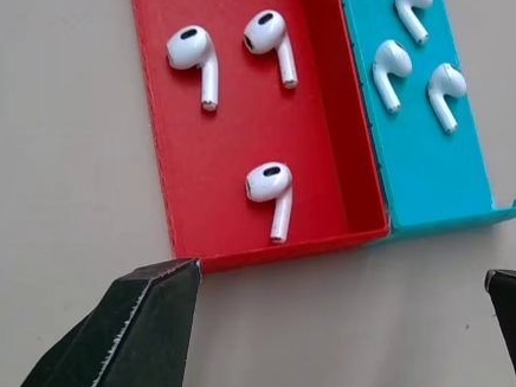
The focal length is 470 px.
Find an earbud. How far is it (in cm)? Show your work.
Pixel: (265, 33)
Opposite edges: (252, 20), (295, 63)
Apparent size = sqrt((295 - 252)^2 + (63 - 20)^2) = 61 px
True size ≈ 2.3 cm
Distance = focal length * true size / apparent size = 470 * 2.3 / 61 = 17.7 cm
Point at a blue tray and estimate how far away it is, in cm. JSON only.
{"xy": [433, 175], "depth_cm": 20.7}
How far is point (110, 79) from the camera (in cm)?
17.1
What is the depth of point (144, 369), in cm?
6.9
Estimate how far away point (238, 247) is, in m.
0.173
